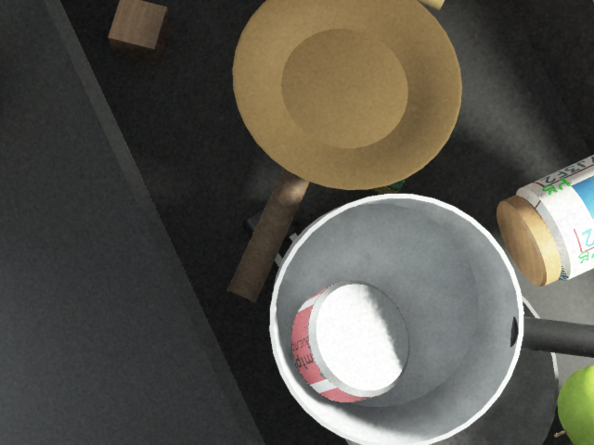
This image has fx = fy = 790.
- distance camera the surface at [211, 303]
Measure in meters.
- 0.671 m.
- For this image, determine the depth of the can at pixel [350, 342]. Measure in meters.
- 0.554 m.
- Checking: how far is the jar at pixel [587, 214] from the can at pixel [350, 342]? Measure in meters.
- 0.194 m.
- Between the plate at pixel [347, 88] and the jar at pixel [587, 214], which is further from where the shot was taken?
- The plate.
